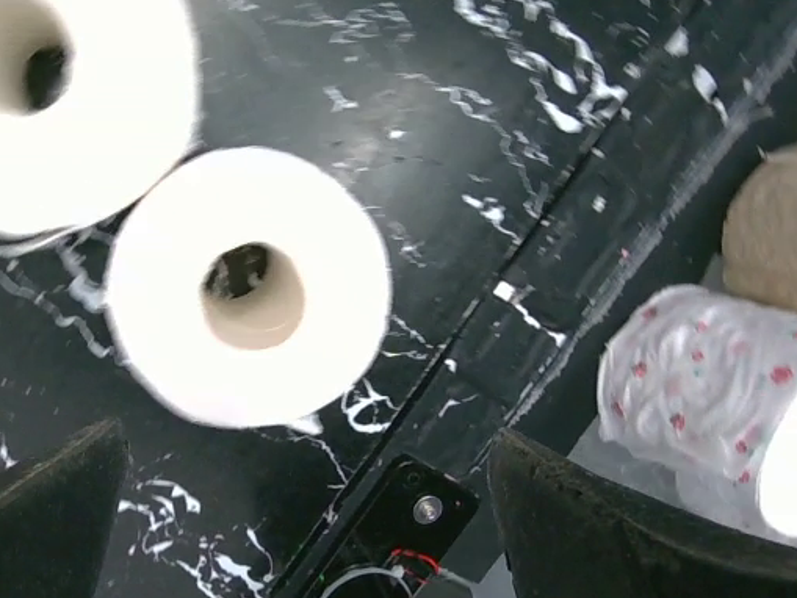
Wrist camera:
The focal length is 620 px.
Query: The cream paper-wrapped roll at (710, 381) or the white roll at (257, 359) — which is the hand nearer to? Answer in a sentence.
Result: Of the cream paper-wrapped roll at (710, 381) and the white roll at (257, 359), the one closer to the gripper's fingertips is the white roll.
